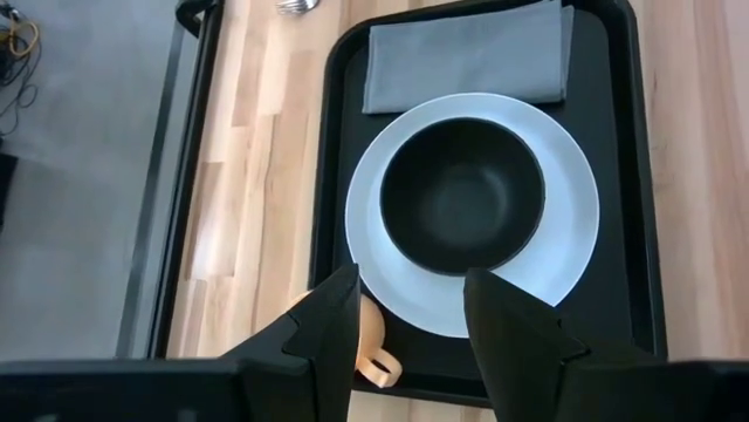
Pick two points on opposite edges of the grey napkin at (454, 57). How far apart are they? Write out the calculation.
Physical span ~ 24.5 cm
Edges: (369, 63), (569, 50)
Span in the image = sqrt((569 - 369)**2 + (63 - 50)**2) = 200 px
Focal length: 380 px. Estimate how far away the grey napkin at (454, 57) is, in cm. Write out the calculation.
Distance = focal length * physical span / span in the image = 380 * 24.5 / 200 = 46.5 cm
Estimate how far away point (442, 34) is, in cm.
48.2
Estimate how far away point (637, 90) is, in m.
0.391
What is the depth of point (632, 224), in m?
0.380
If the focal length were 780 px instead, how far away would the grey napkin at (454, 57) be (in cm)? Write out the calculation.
Distance = focal length * physical span / span in the image = 780 * 24.5 / 200 = 95.5 cm
